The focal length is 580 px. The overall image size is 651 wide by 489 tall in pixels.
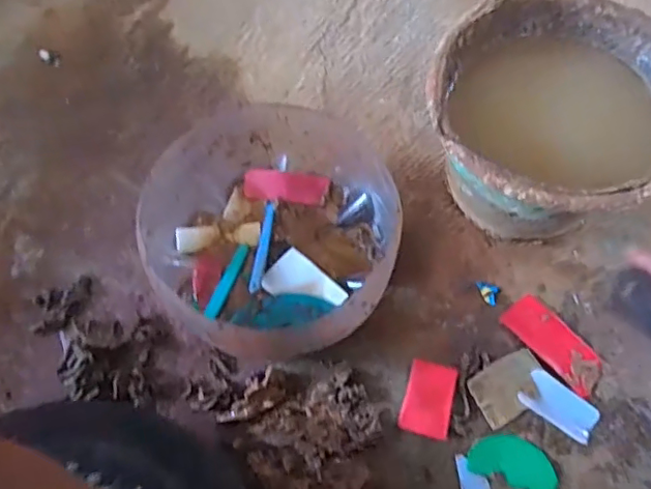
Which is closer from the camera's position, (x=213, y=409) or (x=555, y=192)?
(x=555, y=192)

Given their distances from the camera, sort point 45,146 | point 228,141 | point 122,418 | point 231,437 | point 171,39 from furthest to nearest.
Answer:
point 171,39 > point 45,146 > point 228,141 > point 231,437 > point 122,418

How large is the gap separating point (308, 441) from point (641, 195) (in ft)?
1.180

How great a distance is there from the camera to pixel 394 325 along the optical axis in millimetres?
617

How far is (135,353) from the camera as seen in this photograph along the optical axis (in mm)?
584

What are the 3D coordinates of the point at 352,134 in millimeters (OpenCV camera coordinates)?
(27, -112, 589)

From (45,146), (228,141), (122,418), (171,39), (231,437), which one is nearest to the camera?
(122,418)

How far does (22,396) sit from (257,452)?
24.6 cm

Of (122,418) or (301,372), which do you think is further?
(301,372)

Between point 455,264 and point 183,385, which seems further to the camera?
point 455,264

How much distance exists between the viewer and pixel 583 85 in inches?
24.24

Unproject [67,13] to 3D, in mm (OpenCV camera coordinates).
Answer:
(-353, -315, 791)

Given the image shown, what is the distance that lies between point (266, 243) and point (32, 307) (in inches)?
9.98

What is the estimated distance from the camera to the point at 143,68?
75.1 centimetres

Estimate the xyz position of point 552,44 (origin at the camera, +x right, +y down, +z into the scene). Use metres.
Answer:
(0.245, -0.216, 0.632)

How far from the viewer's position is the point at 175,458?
481mm

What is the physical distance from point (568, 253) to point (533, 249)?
39 mm

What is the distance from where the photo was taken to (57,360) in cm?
58.4

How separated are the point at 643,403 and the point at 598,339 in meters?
0.073

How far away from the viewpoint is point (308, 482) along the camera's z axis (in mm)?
512

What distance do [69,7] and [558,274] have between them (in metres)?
0.722

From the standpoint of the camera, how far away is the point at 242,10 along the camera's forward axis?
0.807 meters

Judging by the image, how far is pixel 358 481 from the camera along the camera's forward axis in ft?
1.757
